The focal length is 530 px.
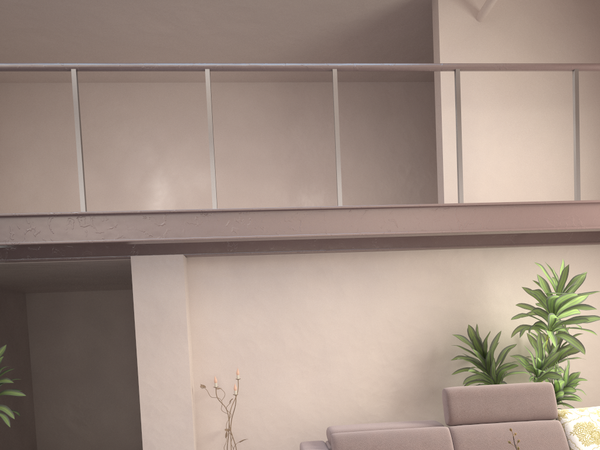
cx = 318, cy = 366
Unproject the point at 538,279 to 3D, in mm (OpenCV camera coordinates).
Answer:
(1623, -645, 3904)

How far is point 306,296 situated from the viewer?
4422mm

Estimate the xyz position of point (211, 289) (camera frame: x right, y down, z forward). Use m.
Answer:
(-0.87, -0.63, 4.35)

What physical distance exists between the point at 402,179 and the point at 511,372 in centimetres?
307

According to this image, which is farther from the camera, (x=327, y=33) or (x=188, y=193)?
(x=188, y=193)

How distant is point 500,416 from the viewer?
11.9 feet

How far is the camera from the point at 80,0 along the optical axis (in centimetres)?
448

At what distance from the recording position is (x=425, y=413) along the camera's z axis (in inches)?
180

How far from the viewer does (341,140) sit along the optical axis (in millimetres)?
6174

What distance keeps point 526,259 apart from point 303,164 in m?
2.89

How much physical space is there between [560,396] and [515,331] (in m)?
0.60

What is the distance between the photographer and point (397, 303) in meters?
4.49

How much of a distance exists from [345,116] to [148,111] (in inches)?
87.8

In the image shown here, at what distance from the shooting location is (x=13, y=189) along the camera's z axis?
5.88 m

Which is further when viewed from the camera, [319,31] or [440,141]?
[319,31]

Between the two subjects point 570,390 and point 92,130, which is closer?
point 570,390

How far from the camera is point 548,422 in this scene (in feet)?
11.9

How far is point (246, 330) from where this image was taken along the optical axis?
4.39 meters

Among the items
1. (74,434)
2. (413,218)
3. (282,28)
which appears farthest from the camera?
(74,434)

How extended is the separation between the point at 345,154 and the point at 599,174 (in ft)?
9.01

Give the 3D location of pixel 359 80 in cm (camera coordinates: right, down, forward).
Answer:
(48, -330, 612)

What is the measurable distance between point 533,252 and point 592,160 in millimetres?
1013

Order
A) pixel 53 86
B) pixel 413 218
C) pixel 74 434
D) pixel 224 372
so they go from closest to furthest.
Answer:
pixel 413 218
pixel 224 372
pixel 53 86
pixel 74 434
